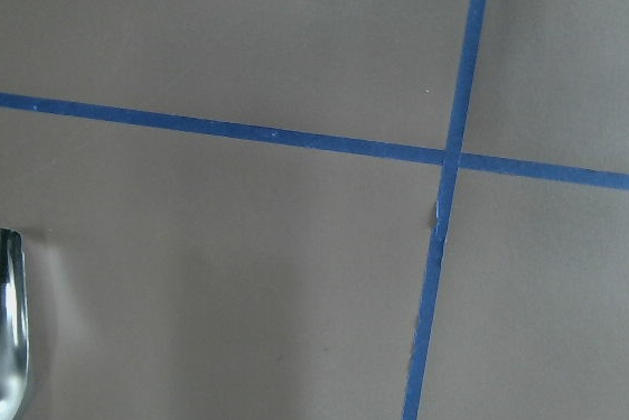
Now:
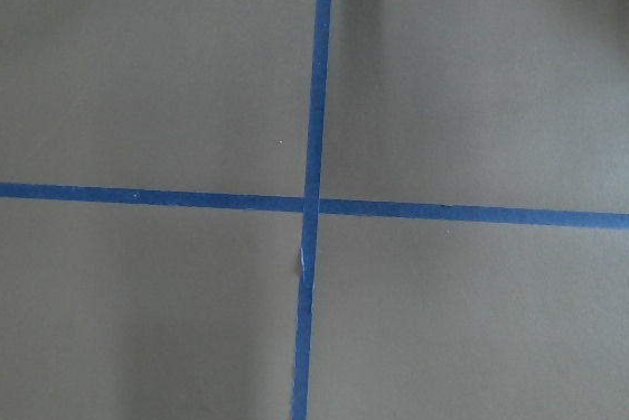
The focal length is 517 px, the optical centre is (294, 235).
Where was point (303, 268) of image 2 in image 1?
[437, 221]
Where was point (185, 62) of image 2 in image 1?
[335, 0]
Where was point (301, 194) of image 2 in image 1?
[442, 146]
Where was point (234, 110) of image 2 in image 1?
[381, 54]
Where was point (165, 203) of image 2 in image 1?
[303, 144]
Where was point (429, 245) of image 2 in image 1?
[569, 210]
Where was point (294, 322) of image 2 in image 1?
[423, 274]
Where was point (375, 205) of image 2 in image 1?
[518, 164]
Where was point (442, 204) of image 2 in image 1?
[588, 168]
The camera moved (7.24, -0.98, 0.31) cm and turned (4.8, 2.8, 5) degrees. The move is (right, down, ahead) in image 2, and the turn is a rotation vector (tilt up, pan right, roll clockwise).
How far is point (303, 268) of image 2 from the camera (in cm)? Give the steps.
Same point in image 1: (437, 221)
Lens distortion: small
Without the rotation = (437, 221) rotated by (-4.8, -2.8, -5) degrees = (410, 253)
Shift in x = 410 - 303 = 107 px
Pixels from centre = 410 - 294 = 116 px
Depth = (focal length * move right - pixels from centre * move ahead) / shift = (517 * 7.24 - 116 * 0.31) / 107 = (3743.08 - 35.96) / 107 = 3707.12 / 107 = 34.6 cm
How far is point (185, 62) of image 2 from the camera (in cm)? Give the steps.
Same point in image 1: (335, 0)
Lens distortion: small
Without the rotation = (335, 0) rotated by (-4.8, -2.8, -5) degrees = (291, 49)
Shift in x = 291 - 185 = 106 px
Pixels from centre = 291 - 294 = -3 px
Depth = (focal length * move right - pixels from centre * move ahead) / shift = (517 * 7.24 - (-3) * 0.31) / 106 = (3743.08 - (-0.93)) / 106 = 3744.01 / 106 = 35.3 cm
